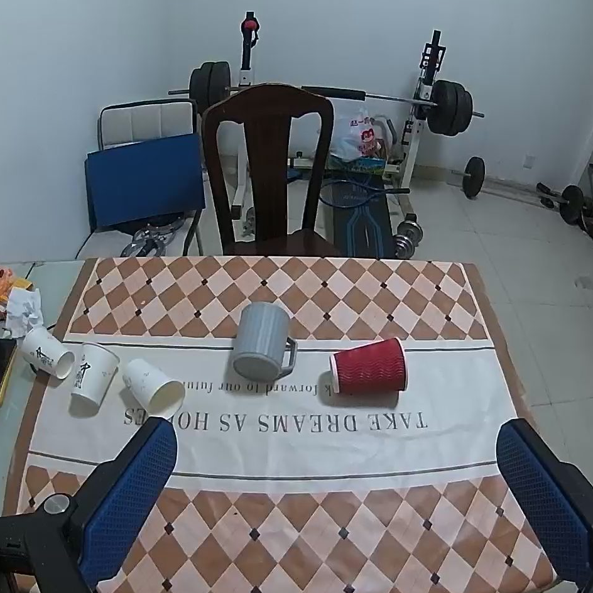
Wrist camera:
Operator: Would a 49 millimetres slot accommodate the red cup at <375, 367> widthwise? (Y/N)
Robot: N.
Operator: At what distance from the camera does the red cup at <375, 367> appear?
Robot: The depth is 557 millimetres.
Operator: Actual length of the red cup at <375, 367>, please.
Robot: around 107 millimetres
